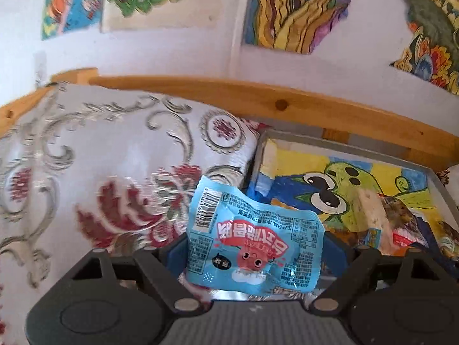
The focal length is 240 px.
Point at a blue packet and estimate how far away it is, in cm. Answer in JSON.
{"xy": [245, 245], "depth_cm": 13.5}
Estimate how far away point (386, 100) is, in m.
0.424
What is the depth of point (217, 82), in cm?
36.7
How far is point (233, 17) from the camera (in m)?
0.360
